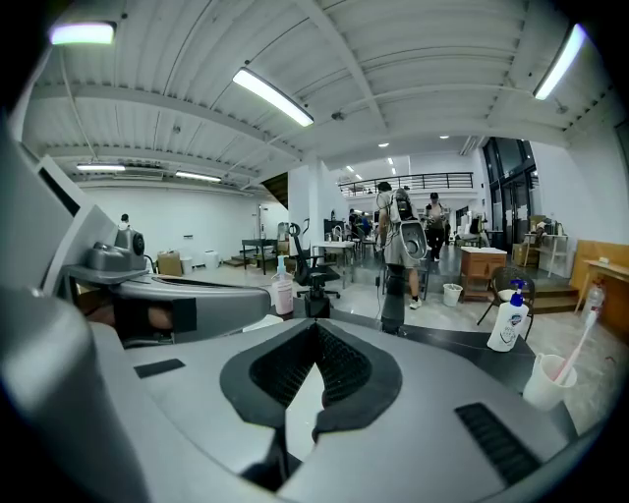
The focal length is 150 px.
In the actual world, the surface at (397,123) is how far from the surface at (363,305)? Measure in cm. About 300.2 cm
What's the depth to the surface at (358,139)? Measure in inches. About 93.6 in
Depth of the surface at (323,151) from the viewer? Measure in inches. About 110.9 in
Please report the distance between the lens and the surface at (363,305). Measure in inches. About 75.9 in
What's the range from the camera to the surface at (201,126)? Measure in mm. About 1736 mm
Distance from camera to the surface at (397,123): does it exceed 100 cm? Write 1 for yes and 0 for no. 1
